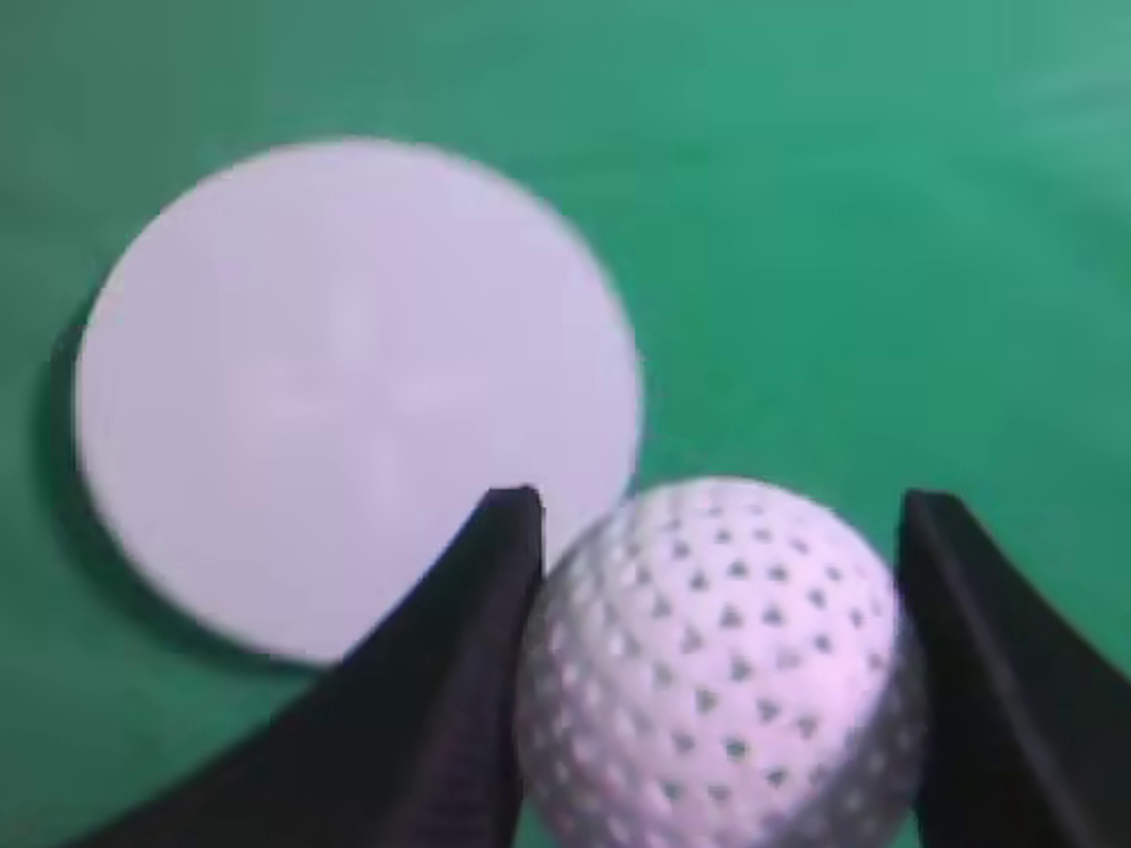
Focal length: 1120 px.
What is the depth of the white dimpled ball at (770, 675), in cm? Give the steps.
Actual span ≈ 3.5 cm
Edge pixels: (522, 675), (919, 675)
Apparent span = 919 - 522 = 397 px
Distance from the camera = focal length · actual span / apparent span = 1120 · 3.5 / 397 = 9.9 cm
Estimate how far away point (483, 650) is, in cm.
8.7
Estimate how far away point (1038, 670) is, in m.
0.08
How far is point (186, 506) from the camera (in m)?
0.26
